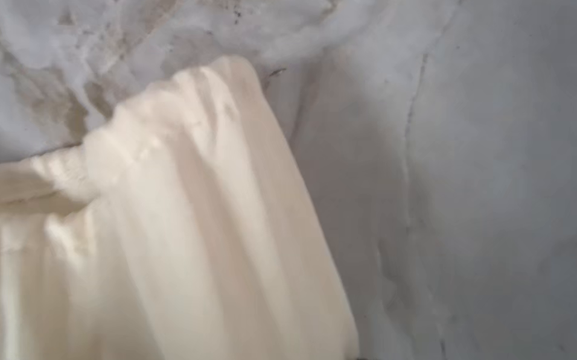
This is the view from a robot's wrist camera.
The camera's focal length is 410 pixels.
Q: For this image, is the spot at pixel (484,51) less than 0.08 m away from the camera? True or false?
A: false
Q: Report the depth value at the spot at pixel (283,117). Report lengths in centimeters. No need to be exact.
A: 14 cm
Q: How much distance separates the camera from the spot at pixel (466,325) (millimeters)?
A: 150 mm
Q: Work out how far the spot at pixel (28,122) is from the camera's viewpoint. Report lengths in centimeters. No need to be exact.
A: 12 cm
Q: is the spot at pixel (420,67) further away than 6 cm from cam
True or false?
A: true
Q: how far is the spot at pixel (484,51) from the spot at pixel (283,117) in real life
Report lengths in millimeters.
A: 69 mm
